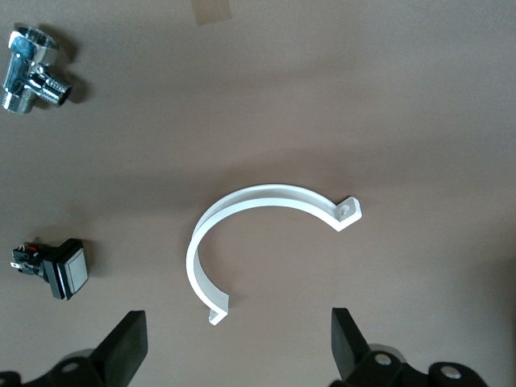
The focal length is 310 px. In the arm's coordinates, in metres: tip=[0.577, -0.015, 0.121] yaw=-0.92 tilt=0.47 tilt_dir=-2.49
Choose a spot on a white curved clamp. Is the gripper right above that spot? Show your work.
White curved clamp: at (259, 197)
Where the gripper would land: (246, 202)
Gap right in the image ≈ 0.010 m
Gap up in the image ≈ 0.003 m
Image right, in the arm's axes = (cos(yaw), sin(yaw)) = (cos(-0.92), sin(-0.92)) = (0.606, -0.796)
Image up, in the arm's axes = (-sin(yaw), cos(yaw)) = (0.796, 0.606)
Move = gap right × image right + gap up × image up = 0.010 × (0.606, -0.796) + 0.003 × (0.796, 0.606) = (0.008, -0.006) m
Goal = tip + move = (0.577, -0.015) + (0.008, -0.006) = (0.585, -0.021) m
Length of the move = √(0.008² + (-0.006)²) = 0.010 m
Lined up (within 0.02 m)? 0.010 < 0.02, so yes
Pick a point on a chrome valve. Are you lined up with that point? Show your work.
Chrome valve: at (31, 68)
Where the gripper would land: (246, 202)
Gap right in the image ≈ -0.139 m
Gap up in the image ≈ 0.107 m
Image right, in the arm's axes = (cos(yaw), sin(yaw)) = (cos(-0.92), sin(-0.92)) = (0.606, -0.796)
Image up, in the arm's axes = (-sin(yaw), cos(yaw)) = (0.796, 0.606)
Move = gap right × image right + gap up × image up = -0.139 × (0.606, -0.796) + 0.107 × (0.796, 0.606) = (0.001, 0.175) m
Goal = tip + move = (0.577, -0.015) + (0.001, 0.175) = (0.578, 0.160) m
Length of the move = √(0.001² + 0.175²) = 0.175 m
Lined up (within 0.02 m)? 0.175 ≥ 0.02, so no
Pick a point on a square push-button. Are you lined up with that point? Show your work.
Square push-button: at (60, 268)
Where the gripper would land: (246, 202)
Gap right in the image ≈ -0.171 m
Gap up in the image ≈ -0.060 m
Image right, in the arm's axes = (cos(yaw), sin(yaw)) = (cos(-0.92), sin(-0.92)) = (0.606, -0.796)
Image up, in the arm's axes = (-sin(yaw), cos(yaw)) = (0.796, 0.606)
Move = gap right × image right + gap up × image up = -0.171 × (0.606, -0.796) + (-0.060) × (0.796, 0.606) = (-0.151, 0.100) m
Goal = tip + move = (0.577, -0.015) + (-0.151, 0.100) = (0.426, 0.085) m
Length of the move = √((-0.151)² + 0.100²) = 0.181 m
Lined up (within 0.02 m)? 0.181 ≥ 0.02, so no
